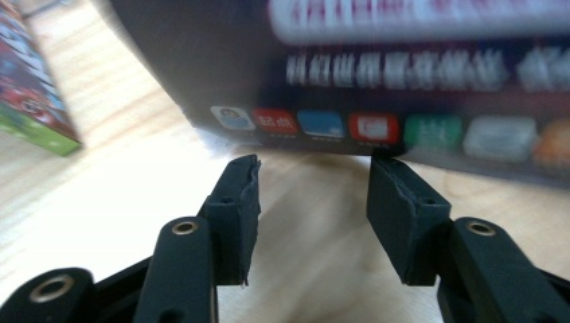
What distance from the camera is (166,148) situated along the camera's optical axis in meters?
0.132

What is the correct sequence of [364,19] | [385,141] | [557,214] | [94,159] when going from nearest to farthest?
[364,19], [385,141], [557,214], [94,159]

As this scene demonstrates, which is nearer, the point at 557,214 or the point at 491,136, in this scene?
the point at 491,136

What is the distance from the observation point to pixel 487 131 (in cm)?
7.1

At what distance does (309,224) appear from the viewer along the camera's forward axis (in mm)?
109

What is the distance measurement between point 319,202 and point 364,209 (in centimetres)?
1.7

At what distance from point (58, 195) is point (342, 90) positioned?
0.126 meters

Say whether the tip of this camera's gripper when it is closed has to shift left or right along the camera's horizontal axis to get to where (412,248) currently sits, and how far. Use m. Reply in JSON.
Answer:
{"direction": "right", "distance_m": 0.020}

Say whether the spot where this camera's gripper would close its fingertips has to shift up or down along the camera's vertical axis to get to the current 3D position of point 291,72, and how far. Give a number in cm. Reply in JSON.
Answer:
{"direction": "up", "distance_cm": 3.1}

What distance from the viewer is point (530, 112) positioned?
63 millimetres

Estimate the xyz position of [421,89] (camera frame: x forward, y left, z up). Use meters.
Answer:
(0.069, -0.032, 0.017)

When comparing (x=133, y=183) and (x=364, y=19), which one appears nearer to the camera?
(x=364, y=19)

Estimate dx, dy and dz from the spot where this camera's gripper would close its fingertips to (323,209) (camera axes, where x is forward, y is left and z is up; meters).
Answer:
(-0.002, -0.005, -0.010)

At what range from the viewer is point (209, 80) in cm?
9.0

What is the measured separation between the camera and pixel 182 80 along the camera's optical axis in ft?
0.308

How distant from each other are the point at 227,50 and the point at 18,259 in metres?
0.115

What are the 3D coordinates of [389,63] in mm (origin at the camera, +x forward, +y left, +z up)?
(66, -24, 22)

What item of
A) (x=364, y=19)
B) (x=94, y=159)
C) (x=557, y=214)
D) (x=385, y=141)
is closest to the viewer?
(x=364, y=19)

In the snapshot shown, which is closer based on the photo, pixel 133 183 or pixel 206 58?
pixel 206 58

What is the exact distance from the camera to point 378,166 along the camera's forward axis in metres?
0.083

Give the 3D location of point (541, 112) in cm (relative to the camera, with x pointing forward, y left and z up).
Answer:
(6.2, -5.5, 1.1)

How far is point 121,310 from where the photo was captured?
0.186 ft

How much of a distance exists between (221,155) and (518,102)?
0.103m

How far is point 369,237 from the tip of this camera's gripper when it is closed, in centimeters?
2.9

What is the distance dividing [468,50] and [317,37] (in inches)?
1.23

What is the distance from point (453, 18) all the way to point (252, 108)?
2.35 inches

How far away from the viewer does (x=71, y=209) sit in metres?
0.120
